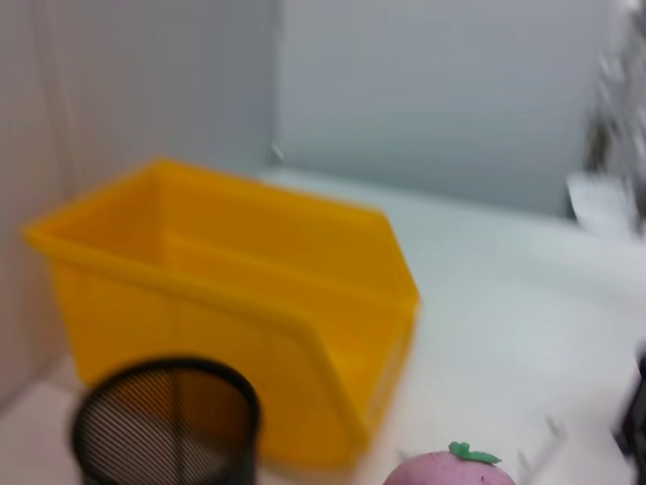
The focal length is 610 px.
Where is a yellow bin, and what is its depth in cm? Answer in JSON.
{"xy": [284, 285], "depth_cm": 47.6}
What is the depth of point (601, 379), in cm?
48.9
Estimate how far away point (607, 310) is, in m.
0.575
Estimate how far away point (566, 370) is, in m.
0.495
